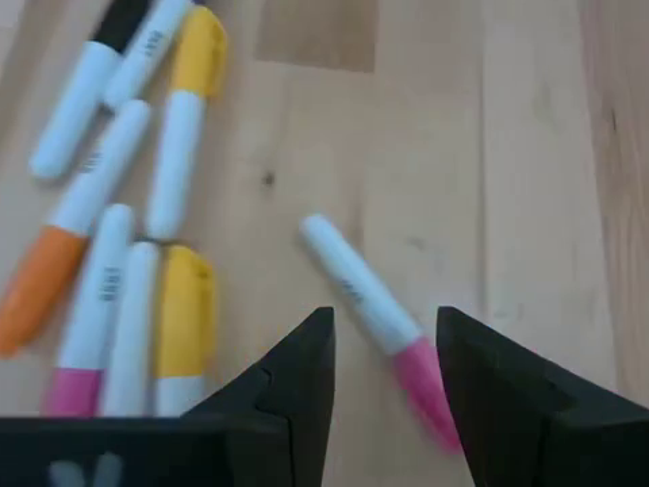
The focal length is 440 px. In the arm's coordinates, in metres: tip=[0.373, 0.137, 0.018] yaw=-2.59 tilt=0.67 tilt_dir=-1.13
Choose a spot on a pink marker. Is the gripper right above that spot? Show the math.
Pink marker: pixel (388, 322)
Spot straight below the gripper: (370, 332)
Offset right in the image ≈ 0.005 m
Offset up in the image ≈ 0.003 m
Image right, in the arm's axes = (cos(yaw), sin(yaw)) = (cos(-2.59), sin(-2.59)) = (-0.852, -0.524)
Image up, in the arm's axes = (-sin(yaw), cos(yaw)) = (0.524, -0.852)
Move = offset right × image right + offset up × image up = 0.005 × (-0.852, -0.524) + 0.003 × (0.524, -0.852) = (-0.003, -0.005) m
Target = tip + move = (0.373, 0.137) + (-0.003, -0.005) = (0.370, 0.132) m
Length of the move = √((-0.003)² + (-0.005)²) = 0.006 m
Lined up (within 0.02 m)? 0.006 < 0.02, so yes
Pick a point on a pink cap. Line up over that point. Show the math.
Pink cap: pixel (415, 360)
Spot straight below the gripper: (370, 332)
Offset right in the image ≈ 0.013 m
Offset up in the image ≈ -0.008 m
Image right, in the arm's axes = (cos(yaw), sin(yaw)) = (cos(-2.59), sin(-2.59)) = (-0.852, -0.524)
Image up, in the arm's axes = (-sin(yaw), cos(yaw)) = (0.524, -0.852)
Move = offset right × image right + offset up × image up = 0.013 × (-0.852, -0.524) + (-0.008) × (0.524, -0.852) = (-0.015, 0.000) m
Target = tip + move = (0.373, 0.137) + (-0.015, 0.000) = (0.358, 0.137) m
Length of the move = √((-0.015)² + 0.000²) = 0.015 m
Lined up before the move (within 0.02 m)? 0.015 < 0.02, so yes
